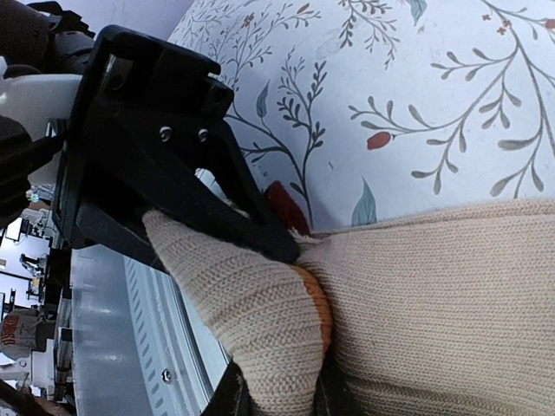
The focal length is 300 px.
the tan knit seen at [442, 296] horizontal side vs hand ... right
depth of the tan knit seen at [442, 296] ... 73 mm
